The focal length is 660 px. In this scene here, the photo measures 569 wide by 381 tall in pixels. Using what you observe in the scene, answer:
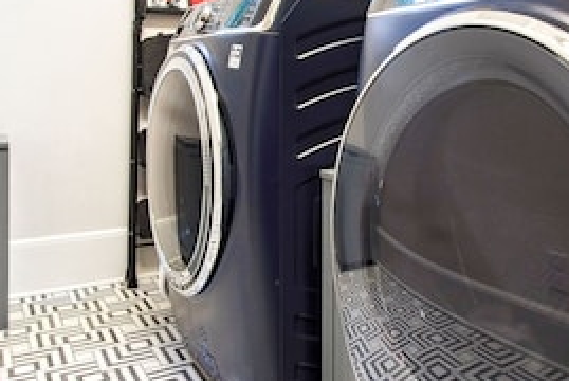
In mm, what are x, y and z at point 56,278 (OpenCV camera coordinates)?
(-847, 327, 2716)

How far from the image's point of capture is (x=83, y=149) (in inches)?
107

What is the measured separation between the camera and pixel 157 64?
2720mm

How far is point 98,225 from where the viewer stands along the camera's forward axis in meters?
2.77

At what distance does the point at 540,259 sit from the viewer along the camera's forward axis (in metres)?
0.73

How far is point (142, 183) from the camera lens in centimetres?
280

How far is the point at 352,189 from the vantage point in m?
1.04

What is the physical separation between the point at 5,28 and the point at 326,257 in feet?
5.74

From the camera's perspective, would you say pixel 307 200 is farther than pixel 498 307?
Yes

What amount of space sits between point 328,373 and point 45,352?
3.36ft

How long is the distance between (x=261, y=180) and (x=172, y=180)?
0.53m

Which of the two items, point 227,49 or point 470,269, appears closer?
point 470,269

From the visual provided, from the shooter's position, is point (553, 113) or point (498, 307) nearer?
point (553, 113)

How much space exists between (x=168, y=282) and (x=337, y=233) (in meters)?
0.93

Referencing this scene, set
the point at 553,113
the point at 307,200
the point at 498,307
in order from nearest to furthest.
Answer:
1. the point at 553,113
2. the point at 498,307
3. the point at 307,200

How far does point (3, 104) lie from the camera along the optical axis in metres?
2.60

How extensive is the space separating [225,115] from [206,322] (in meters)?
0.54

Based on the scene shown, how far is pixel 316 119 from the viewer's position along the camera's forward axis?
1.46m

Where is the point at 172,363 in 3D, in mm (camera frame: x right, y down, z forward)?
(-306, 489, 1999)

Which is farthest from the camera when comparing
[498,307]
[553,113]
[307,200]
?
[307,200]

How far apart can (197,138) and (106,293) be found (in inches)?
47.7

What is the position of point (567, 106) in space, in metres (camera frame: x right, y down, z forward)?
(0.29, -0.08, 0.63)

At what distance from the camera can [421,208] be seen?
2.99ft
